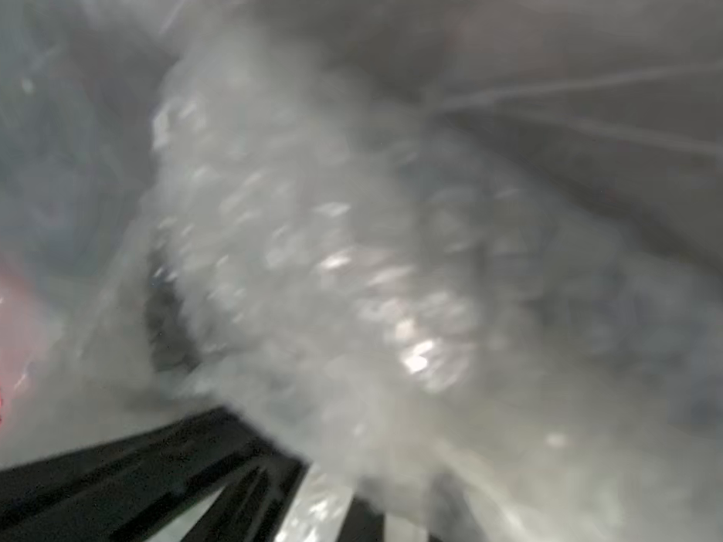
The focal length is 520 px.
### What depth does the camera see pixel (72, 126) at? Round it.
0.16 metres

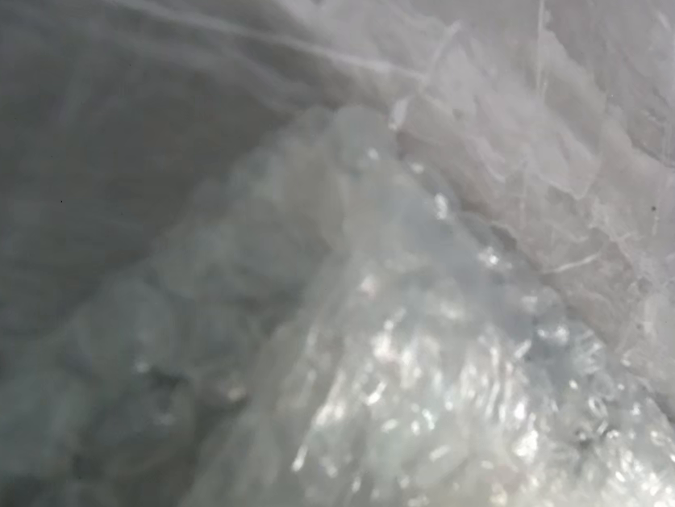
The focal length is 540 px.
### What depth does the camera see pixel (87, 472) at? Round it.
0.07 metres

